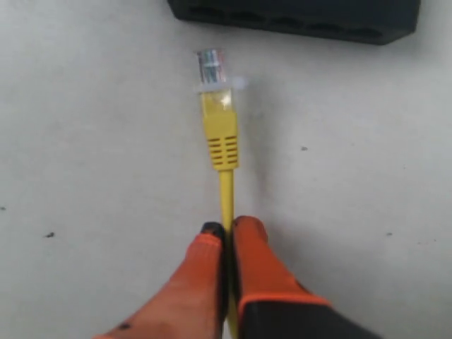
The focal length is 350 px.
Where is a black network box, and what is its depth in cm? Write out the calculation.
Pixel: (368, 21)
Opposite edges: (205, 22), (416, 22)
Span in pixels = 416 - 205 = 211 px
True span ≈ 7.3 cm
Distance = focal length × true span / span in pixels = 350 × 7.3 / 211 = 12.1 cm
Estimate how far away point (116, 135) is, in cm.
14.1
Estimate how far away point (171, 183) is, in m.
0.14
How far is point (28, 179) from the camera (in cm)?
14.3
